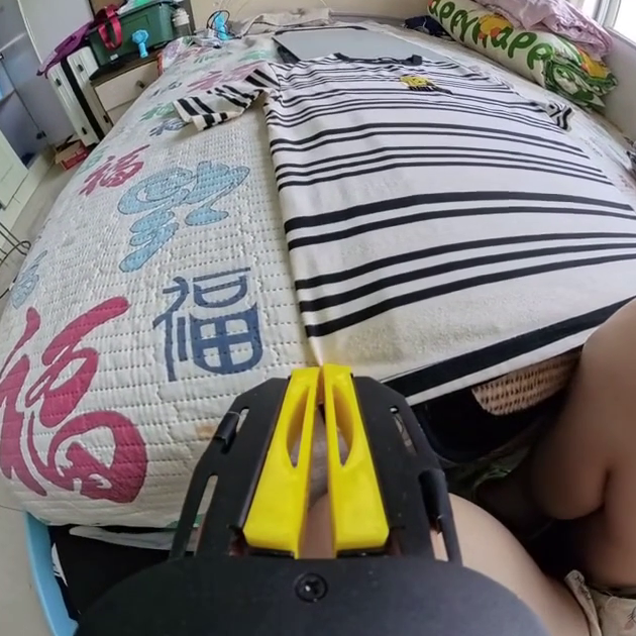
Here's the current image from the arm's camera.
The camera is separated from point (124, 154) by 45.3 centimetres.
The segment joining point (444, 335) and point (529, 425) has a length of 15.6 centimetres.
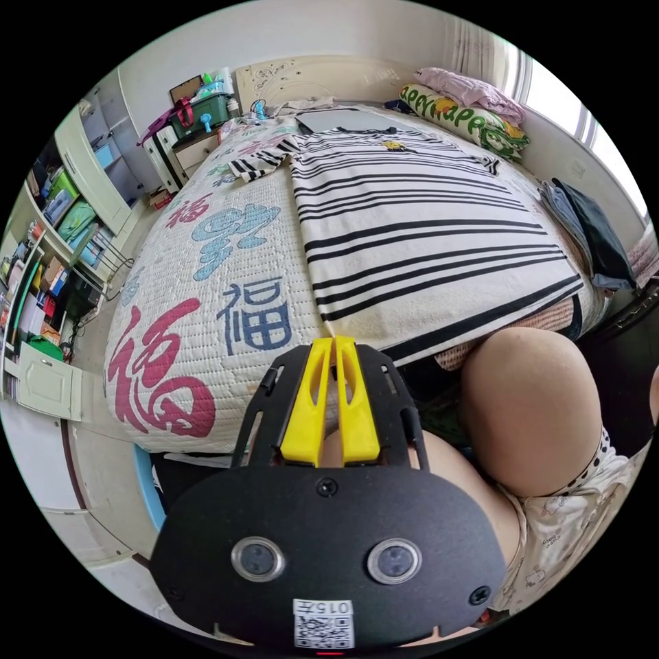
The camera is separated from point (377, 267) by 25.6 centimetres.
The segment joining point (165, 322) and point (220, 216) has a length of 27.6 centimetres.
